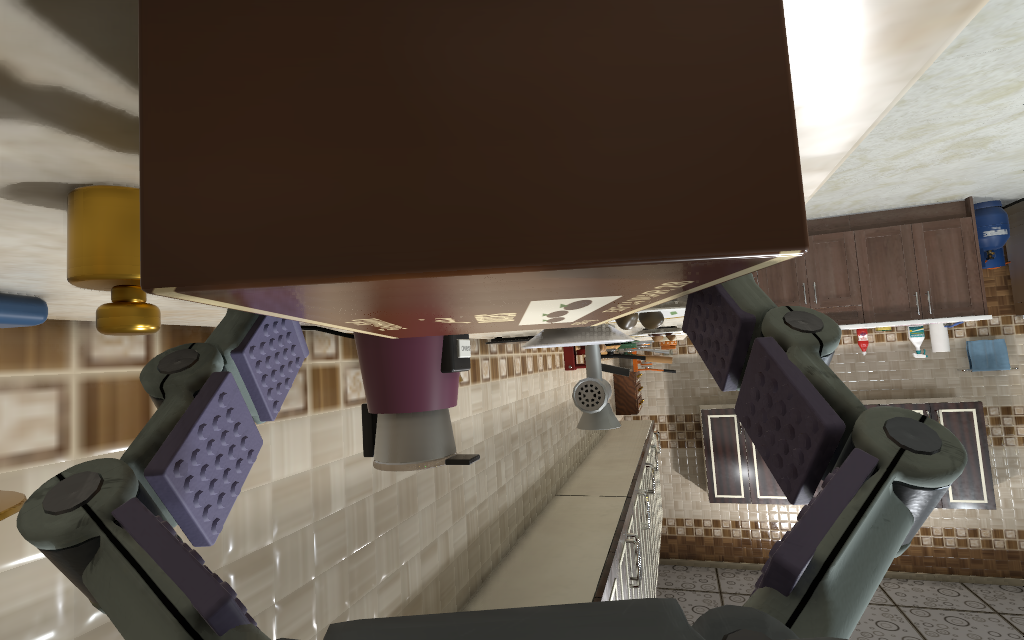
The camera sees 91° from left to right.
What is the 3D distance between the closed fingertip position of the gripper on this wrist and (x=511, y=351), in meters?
1.615

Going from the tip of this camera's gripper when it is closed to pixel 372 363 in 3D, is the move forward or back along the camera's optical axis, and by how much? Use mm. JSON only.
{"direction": "forward", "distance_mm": 488}

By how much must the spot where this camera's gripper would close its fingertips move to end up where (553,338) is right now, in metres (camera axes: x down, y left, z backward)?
(0.037, -0.078, -0.760)

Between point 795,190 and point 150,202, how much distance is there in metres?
0.086

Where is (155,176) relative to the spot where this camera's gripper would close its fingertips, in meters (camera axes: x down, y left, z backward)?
(-0.015, 0.043, 0.073)

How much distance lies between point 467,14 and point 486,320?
89 millimetres

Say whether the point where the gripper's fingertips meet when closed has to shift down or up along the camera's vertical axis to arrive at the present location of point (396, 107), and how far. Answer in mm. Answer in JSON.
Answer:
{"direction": "up", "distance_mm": 25}

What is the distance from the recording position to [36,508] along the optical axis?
77 millimetres

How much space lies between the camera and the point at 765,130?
7.0cm

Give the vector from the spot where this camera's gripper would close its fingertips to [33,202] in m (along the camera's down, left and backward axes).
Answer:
(-0.035, 0.154, -0.028)

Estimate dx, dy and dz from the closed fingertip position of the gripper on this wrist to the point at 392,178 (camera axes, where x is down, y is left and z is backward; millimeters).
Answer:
(-15, 11, 72)

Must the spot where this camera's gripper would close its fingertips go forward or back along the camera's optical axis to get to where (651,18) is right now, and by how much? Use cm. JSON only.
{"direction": "back", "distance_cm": 6.9}

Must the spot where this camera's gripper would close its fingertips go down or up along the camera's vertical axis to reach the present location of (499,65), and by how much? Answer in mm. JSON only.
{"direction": "up", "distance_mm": 31}

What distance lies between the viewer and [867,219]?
397.9 cm

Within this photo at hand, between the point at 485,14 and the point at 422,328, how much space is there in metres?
0.108

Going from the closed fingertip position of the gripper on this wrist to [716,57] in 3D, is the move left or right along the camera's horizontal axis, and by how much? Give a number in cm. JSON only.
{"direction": "right", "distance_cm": 3.3}

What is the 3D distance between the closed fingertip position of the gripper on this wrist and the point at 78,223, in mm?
131

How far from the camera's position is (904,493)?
80 millimetres

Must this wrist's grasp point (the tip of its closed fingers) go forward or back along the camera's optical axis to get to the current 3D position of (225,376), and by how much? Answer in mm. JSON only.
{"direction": "back", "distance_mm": 37}

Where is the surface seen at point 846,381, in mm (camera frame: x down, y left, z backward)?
(533, -2896, -4393)
